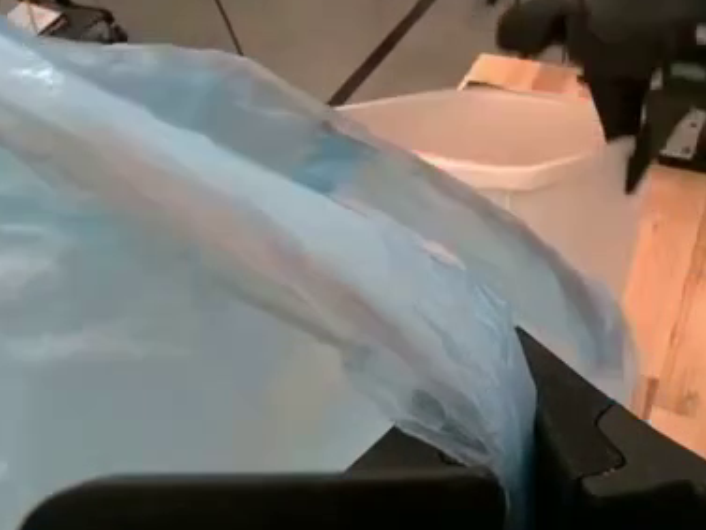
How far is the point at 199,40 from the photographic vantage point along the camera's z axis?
9.110 feet

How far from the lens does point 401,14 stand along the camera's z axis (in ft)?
8.602

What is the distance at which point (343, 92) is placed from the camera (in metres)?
2.326

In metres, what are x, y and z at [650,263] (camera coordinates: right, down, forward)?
(0.347, -0.002, 0.665)

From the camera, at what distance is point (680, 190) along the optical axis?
2.371 ft

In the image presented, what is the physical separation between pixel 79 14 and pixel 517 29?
9.751 feet

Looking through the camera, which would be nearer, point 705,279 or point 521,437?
point 521,437

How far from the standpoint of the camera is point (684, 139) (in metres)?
0.740

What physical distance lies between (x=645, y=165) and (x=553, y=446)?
0.330m

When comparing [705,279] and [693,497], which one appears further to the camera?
[705,279]

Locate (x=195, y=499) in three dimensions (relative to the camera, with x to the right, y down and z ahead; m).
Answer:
(-0.009, 0.013, 0.036)

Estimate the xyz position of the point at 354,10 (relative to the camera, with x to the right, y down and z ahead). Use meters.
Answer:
(0.015, -1.141, 2.717)

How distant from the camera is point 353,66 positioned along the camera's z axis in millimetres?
2429

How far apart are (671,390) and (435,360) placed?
582mm

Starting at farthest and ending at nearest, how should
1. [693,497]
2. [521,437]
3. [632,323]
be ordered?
[632,323]
[521,437]
[693,497]

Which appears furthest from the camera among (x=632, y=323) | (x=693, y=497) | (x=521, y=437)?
(x=632, y=323)

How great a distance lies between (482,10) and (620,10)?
8.204 feet

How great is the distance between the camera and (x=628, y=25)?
0.272 metres

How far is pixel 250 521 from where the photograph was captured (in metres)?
0.036

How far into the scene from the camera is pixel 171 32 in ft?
9.415

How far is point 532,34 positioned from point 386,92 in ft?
6.611
